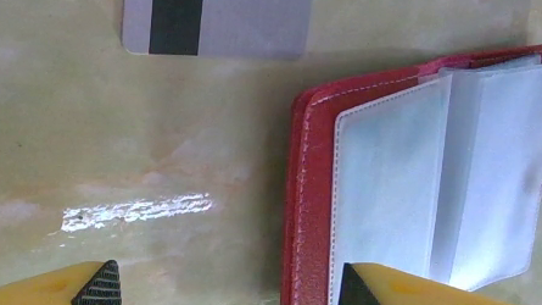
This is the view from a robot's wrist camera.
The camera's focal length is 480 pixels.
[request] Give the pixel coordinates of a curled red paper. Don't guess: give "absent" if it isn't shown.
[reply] absent
